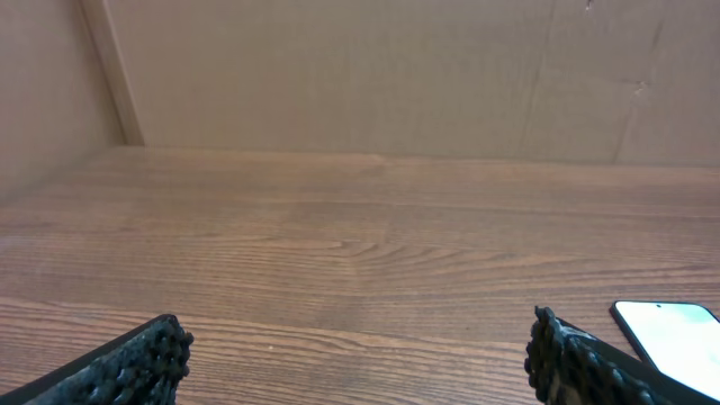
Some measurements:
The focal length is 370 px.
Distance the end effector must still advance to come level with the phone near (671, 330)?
14.5 cm.
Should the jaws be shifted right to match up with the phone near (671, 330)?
Yes.
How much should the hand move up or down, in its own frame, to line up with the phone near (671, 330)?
Down 14.5 cm.
